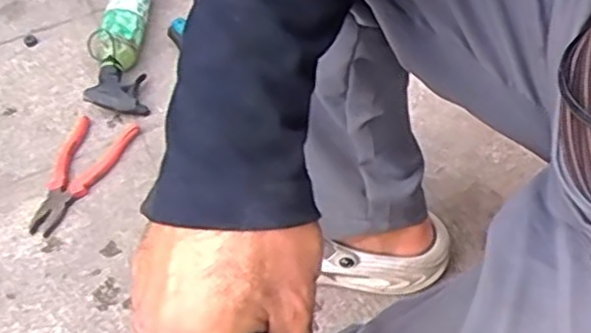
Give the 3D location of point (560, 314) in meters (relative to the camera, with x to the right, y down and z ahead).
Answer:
(0.148, 0.083, 0.370)

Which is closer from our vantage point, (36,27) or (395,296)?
(395,296)

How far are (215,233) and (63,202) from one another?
64.9cm

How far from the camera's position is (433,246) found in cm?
72.6

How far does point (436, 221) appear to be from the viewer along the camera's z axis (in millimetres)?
736

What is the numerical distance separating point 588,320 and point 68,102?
2.692 feet

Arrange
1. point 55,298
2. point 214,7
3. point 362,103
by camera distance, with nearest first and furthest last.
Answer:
point 214,7
point 362,103
point 55,298

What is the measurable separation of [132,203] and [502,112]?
1.735 ft

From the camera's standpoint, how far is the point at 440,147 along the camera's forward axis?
0.872m

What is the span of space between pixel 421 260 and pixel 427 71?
0.283 m

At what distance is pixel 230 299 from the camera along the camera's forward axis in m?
0.273

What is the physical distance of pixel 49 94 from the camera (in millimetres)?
1007

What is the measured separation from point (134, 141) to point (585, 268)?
665 mm

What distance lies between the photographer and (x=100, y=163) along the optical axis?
90.3 centimetres

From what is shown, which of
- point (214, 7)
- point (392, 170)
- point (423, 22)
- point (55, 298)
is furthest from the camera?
point (55, 298)

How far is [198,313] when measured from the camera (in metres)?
0.272

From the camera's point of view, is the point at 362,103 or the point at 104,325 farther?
the point at 104,325

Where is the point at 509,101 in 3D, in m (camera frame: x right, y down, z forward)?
(0.157, -0.047, 0.481)

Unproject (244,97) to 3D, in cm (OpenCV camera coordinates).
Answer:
(-2.1, -2.9, 27.8)

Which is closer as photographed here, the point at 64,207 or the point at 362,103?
the point at 362,103

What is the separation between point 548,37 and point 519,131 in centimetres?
8.4

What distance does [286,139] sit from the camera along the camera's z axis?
0.280 m

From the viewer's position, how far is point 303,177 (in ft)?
0.946
